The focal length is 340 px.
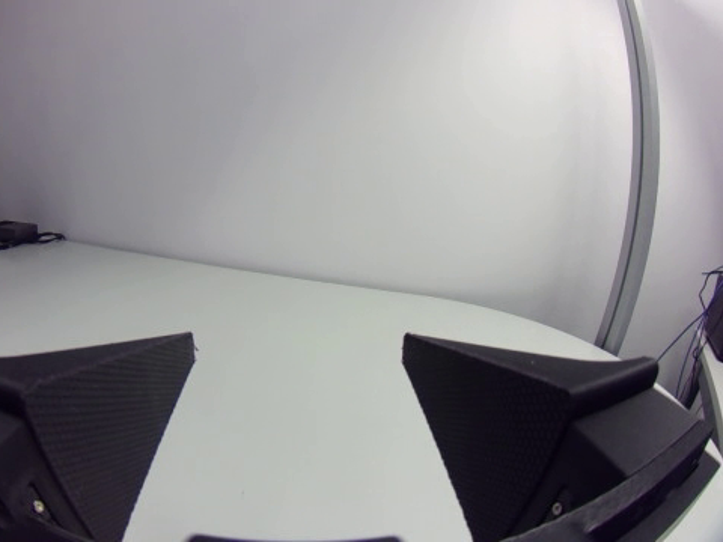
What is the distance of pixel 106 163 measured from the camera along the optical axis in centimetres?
75.6

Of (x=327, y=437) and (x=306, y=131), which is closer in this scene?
(x=327, y=437)

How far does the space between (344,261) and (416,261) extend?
0.568 feet

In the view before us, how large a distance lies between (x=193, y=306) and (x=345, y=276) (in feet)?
1.23

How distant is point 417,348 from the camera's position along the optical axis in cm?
11.1

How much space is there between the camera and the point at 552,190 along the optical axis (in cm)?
75.4

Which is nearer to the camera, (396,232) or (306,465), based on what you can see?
(306,465)

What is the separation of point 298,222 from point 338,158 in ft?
0.58

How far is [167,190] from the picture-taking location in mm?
778

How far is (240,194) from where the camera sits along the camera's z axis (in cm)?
78.0

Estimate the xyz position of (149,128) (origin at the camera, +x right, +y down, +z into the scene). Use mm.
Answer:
(-552, -381, 729)

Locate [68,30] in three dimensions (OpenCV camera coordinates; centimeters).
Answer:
(-94.7, -82.1, 60.9)

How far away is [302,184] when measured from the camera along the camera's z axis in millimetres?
771

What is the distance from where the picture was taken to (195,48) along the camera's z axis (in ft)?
2.19

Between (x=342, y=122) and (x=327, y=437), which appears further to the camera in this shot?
(x=342, y=122)

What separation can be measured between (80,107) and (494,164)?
1197mm

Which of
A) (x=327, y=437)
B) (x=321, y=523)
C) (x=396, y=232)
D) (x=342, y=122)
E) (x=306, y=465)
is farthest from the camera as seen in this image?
(x=396, y=232)

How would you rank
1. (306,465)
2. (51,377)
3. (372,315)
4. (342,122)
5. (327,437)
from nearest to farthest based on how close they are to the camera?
1. (51,377)
2. (306,465)
3. (327,437)
4. (372,315)
5. (342,122)

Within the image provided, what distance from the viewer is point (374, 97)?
2.325ft

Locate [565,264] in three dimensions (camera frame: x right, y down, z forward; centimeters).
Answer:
(55.3, -1.1, 80.6)

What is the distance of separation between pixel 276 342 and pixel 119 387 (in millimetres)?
451

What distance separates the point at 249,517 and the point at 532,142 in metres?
0.88

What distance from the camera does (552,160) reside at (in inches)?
28.86
